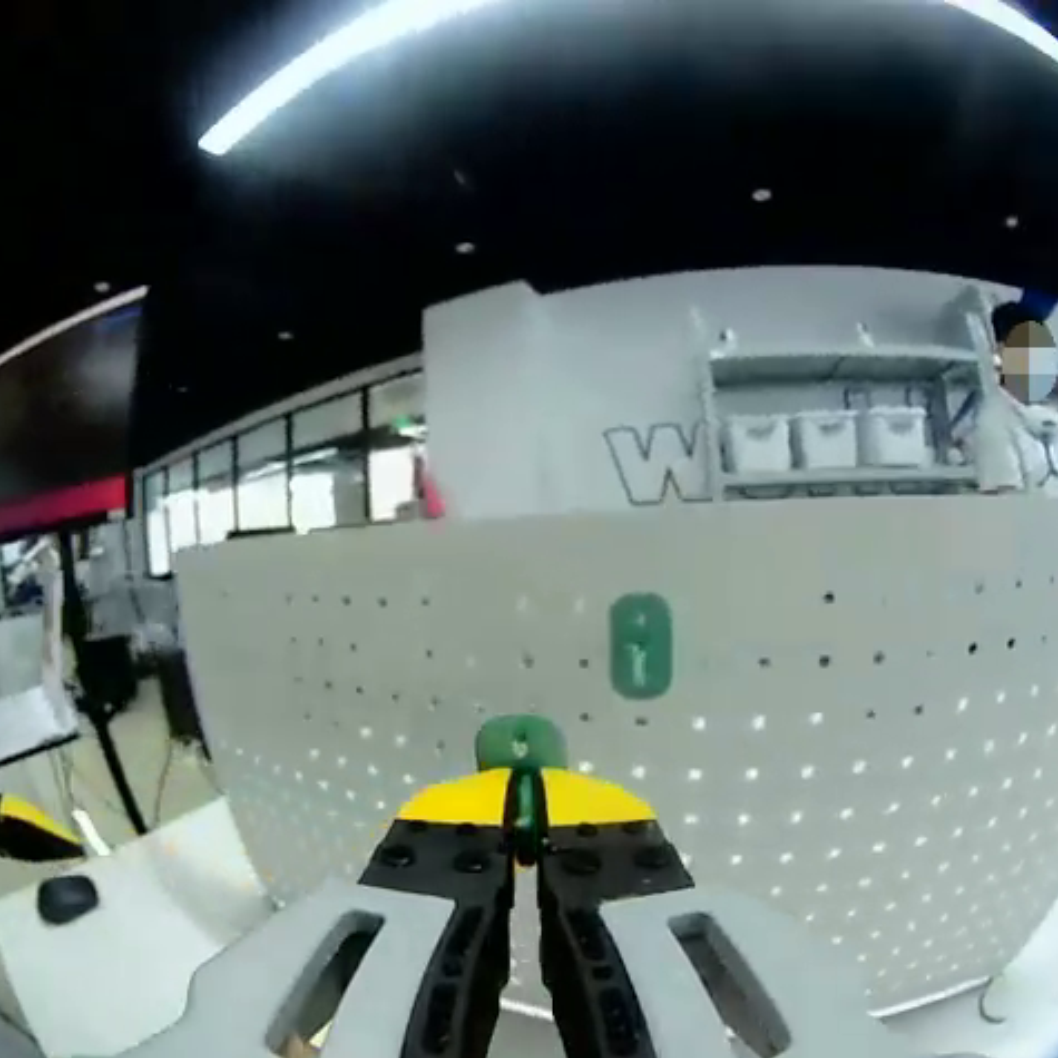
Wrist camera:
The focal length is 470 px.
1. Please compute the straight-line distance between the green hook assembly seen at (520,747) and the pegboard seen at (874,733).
156 millimeters
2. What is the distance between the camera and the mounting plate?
187 millimeters
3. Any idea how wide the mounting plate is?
26 millimeters
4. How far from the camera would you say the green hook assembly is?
120 millimeters
